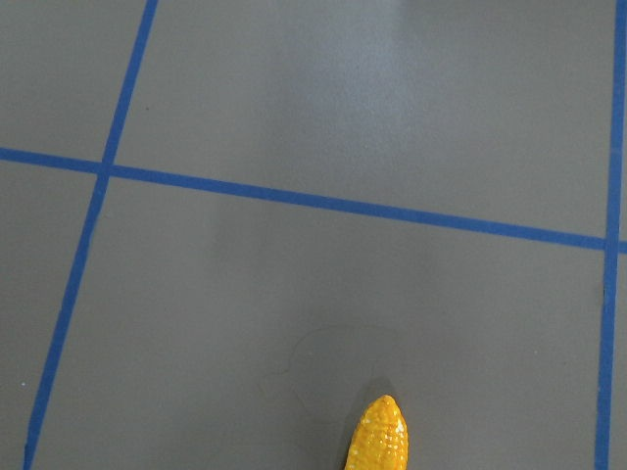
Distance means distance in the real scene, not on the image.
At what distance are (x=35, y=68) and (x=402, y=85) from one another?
30.5 centimetres

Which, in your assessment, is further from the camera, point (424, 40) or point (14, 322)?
point (424, 40)

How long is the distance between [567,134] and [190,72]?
311mm

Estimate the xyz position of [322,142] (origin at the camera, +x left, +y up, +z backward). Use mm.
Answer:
(-7, 73, -363)

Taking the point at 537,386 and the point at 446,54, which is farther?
the point at 446,54

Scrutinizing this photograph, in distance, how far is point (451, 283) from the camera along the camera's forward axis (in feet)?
1.125

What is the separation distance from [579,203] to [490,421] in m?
0.181

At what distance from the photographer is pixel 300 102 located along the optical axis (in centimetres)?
36.9

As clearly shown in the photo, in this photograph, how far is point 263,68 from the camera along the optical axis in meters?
0.375

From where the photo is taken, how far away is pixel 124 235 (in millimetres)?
351

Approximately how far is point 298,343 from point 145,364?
114 mm

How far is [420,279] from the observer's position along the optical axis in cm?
34.4

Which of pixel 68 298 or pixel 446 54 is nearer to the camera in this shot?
pixel 68 298

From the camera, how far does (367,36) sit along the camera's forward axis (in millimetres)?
379

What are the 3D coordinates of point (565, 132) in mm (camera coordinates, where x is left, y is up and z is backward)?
(-203, 81, -363)

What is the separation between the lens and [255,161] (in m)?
0.361

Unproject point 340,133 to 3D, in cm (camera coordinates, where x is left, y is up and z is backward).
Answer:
(-2.2, 8.1, -36.4)

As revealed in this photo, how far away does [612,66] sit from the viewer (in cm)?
37.3

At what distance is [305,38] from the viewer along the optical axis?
1.245 ft

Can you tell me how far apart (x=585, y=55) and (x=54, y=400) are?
49.9cm

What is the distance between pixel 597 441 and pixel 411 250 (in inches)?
7.41
